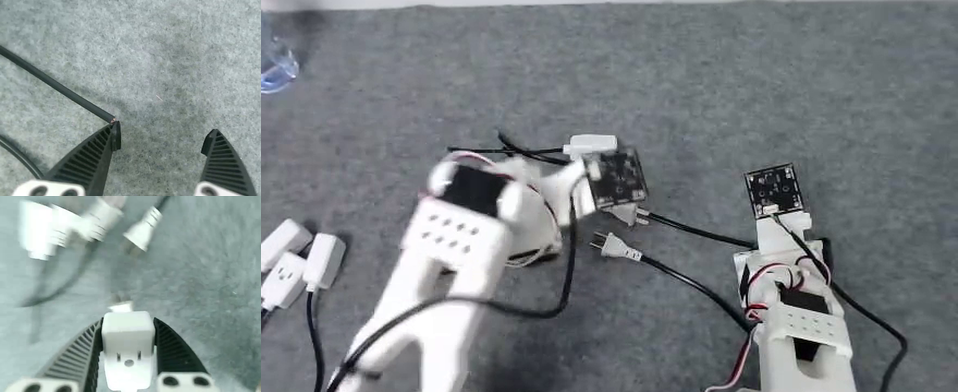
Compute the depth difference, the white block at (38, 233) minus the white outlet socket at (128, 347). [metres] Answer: By about 0.091 m.
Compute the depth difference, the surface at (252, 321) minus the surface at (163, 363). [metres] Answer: By about 0.106 m.
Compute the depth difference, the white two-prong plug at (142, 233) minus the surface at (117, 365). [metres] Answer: By about 0.071 m.
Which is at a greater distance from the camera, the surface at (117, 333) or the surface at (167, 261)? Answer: The surface at (167, 261), by depth.
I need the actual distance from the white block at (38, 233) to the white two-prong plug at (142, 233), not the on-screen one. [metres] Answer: Roughly 0.112 m in a straight line.
